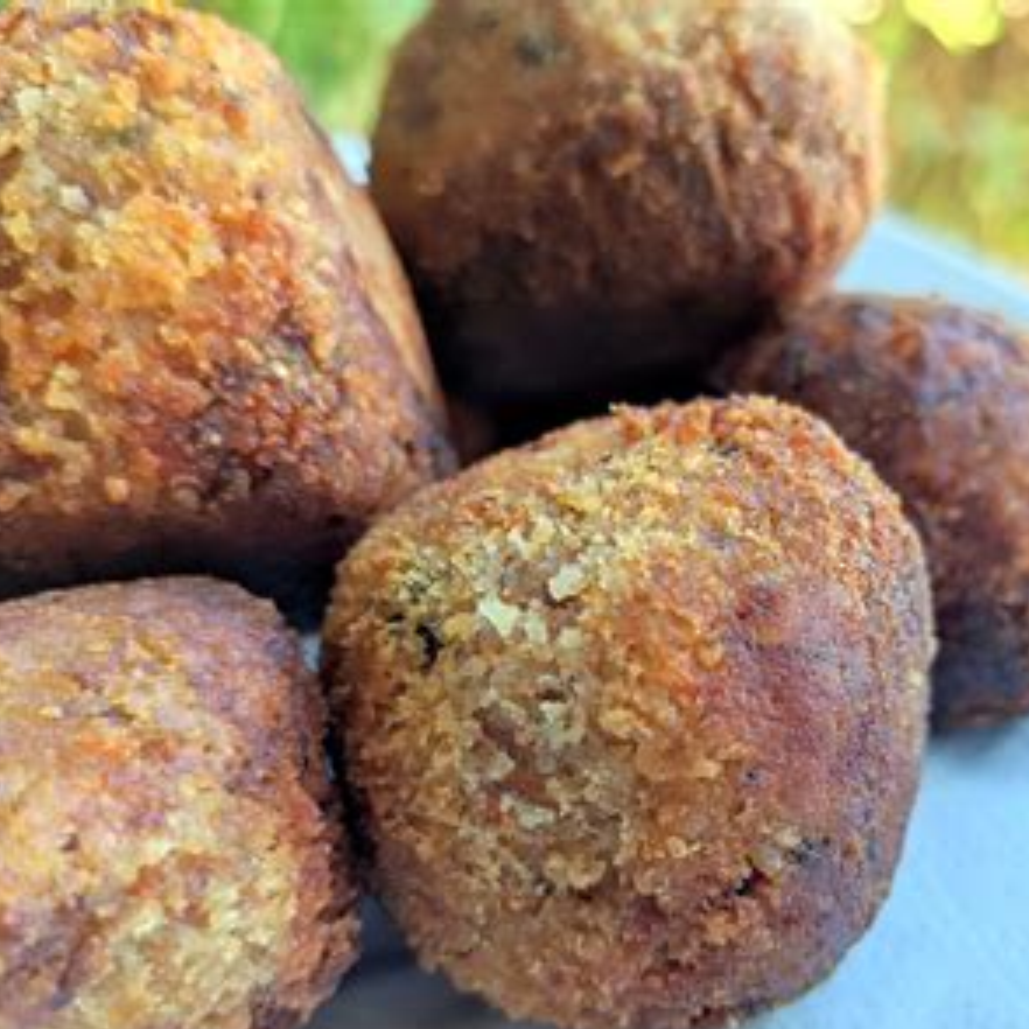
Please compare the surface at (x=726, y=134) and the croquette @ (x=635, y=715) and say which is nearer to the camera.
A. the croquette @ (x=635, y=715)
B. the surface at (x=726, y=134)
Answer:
A
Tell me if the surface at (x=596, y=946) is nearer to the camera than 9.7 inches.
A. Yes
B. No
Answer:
A
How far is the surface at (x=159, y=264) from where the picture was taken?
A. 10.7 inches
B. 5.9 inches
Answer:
B
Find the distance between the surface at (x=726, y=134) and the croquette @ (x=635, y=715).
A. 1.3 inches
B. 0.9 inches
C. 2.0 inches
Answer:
C
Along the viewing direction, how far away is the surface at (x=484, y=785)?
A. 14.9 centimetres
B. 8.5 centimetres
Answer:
A
